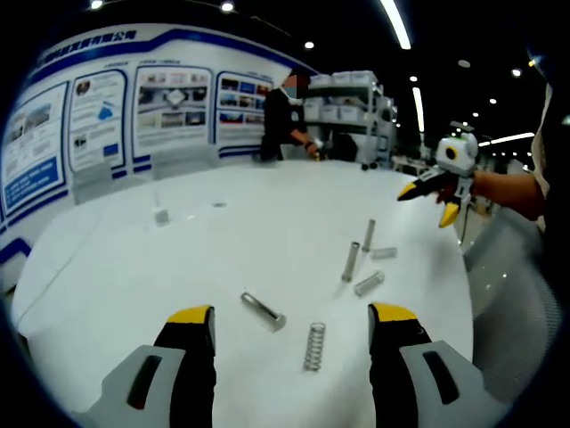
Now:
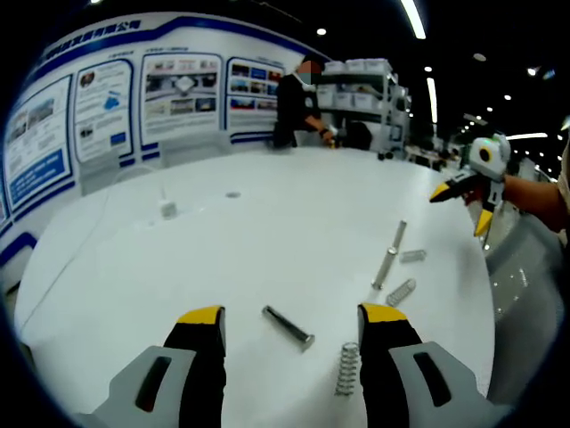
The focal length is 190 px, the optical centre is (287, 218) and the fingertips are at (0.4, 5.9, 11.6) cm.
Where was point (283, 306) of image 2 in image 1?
[260, 294]
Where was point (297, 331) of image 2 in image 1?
[270, 311]
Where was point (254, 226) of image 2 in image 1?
[238, 230]
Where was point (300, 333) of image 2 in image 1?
[273, 313]
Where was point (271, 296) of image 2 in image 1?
[251, 287]
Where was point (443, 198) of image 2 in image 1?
[412, 196]
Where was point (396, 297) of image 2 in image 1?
[364, 287]
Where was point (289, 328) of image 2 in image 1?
[264, 309]
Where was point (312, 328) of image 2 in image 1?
[285, 311]
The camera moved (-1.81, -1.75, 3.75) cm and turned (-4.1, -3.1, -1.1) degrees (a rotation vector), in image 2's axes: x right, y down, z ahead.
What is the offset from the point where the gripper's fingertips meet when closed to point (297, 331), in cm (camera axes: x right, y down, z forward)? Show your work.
Match in image 1: (270, 311)
Lens distortion: too large to triangulate
Depth by eye ≈ 14.7 cm
Right of the camera ≈ 0.8 cm
Down from the camera ≈ 10.0 cm
From the fingertips = (right, down, depth) - fingertips = (0.8, 10.0, 14.7) - (0.4, 5.9, 11.6) = (0.4, 4.1, 3.1) cm
Would closing now pinch that exact spot? no
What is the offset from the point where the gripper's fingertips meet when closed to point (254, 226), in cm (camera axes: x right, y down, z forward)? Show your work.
Match in image 1: (238, 230)
Lens distortion: too large to triangulate
Depth by eye ≈ 33.1 cm
Right of the camera ≈ -5.9 cm
Down from the camera ≈ 1.4 cm
From the fingertips = (right, down, depth) - fingertips = (-5.9, 1.4, 33.1) - (0.4, 5.9, 11.6) = (-6.3, -4.5, 21.5) cm
Would closing now pinch that exact spot? no
